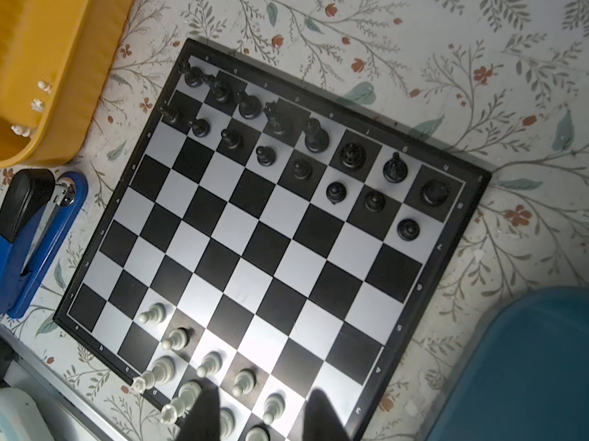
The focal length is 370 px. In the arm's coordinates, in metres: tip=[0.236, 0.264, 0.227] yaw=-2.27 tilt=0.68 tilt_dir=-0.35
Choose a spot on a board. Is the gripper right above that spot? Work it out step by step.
Board: pixel (290, 278)
Spot straight below the gripper: (328, 314)
Error right in the image ~ -0.030 m
Error up in the image ~ 0.026 m
Image right, in the arm's axes = (cos(yaw), sin(yaw)) = (cos(-2.27), sin(-2.27)) = (-0.644, -0.765)
Image up, in the arm's axes = (-sin(yaw), cos(yaw)) = (0.765, -0.644)
Move = error right * image right + error up * image up = -0.030 * (-0.644, -0.765) + 0.026 * (0.765, -0.644) = (0.039, 0.006) m
Goal = tip + move = (0.236, 0.264) + (0.039, 0.006) = (0.275, 0.270) m
Length of the move = sqrt(0.039**2 + 0.006**2) = 0.039 m
Lined up (within 0.02 m)? 0.039 >= 0.02, so no
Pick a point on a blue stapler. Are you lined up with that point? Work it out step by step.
Blue stapler: pixel (42, 205)
Spot straight below the gripper: (328, 314)
Error right in the image ~ -0.254 m
Error up in the image ~ 0.089 m
Image right, in the arm's axes = (cos(yaw), sin(yaw)) = (cos(-2.27), sin(-2.27)) = (-0.644, -0.765)
Image up, in the arm's axes = (-sin(yaw), cos(yaw)) = (0.765, -0.644)
Move = error right * image right + error up * image up = -0.254 * (-0.644, -0.765) + 0.089 * (0.765, -0.644) = (0.232, 0.137) m
Goal = tip + move = (0.236, 0.264) + (0.232, 0.137) = (0.468, 0.401) m
Length of the move = sqrt(0.232**2 + 0.137**2) = 0.269 m
Lined up (within 0.02 m)? 0.269 >= 0.02, so no
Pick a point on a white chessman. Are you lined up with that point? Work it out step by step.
White chessman: pixel (162, 369)
Spot straight below the gripper: (328, 314)
Error right in the image ~ -0.136 m
Error up in the image ~ -0.044 m
Image right, in the arm's axes = (cos(yaw), sin(yaw)) = (cos(-2.27), sin(-2.27)) = (-0.644, -0.765)
Image up, in the arm's axes = (-sin(yaw), cos(yaw)) = (0.765, -0.644)
Move = error right * image right + error up * image up = -0.136 * (-0.644, -0.765) + (-0.044) * (0.765, -0.644) = (0.054, 0.132) m
Goal = tip + move = (0.236, 0.264) + (0.054, 0.132) = (0.290, 0.396) m
Length of the move = sqrt(0.054**2 + 0.132**2) = 0.143 m
Lined up (within 0.02 m)? 0.143 >= 0.02, so no
